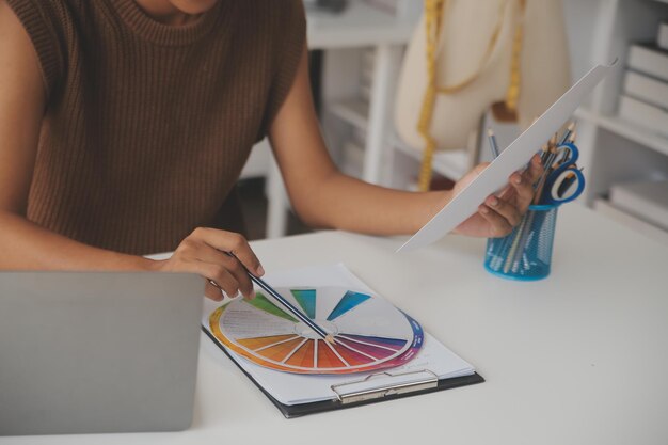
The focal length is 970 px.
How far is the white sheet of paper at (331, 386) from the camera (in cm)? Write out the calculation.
Opposite edges: (226, 349), (476, 371)
Real size across the view ≈ 25.1 cm
Apparent size = sqrt((476 - 226)^2 + (371 - 349)^2) = 251 px
Depth = focal length * real size / apparent size = 970 * 25.1 / 251 = 97.0 cm
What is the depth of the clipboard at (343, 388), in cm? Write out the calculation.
Opposite edges: (240, 369), (484, 378)
Real size across the view ≈ 23.9 cm
Apparent size = sqrt((484 - 240)^2 + (378 - 369)^2) = 244 px
Depth = focal length * real size / apparent size = 970 * 23.9 / 244 = 95.0 cm
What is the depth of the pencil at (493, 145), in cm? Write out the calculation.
Opposite edges: (488, 128), (497, 156)
Real size across the view ≈ 3.9 cm
Apparent size = sqrt((497 - 488)^2 + (156 - 128)^2) = 29 px
Depth = focal length * real size / apparent size = 970 * 3.9 / 29 = 130.4 cm
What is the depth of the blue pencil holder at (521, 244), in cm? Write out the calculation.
Opposite edges: (531, 205), (531, 281)
Real size across the view ≈ 9.7 cm
Apparent size = 281 - 205 = 76 px
Depth = focal length * real size / apparent size = 970 * 9.7 / 76 = 123.8 cm
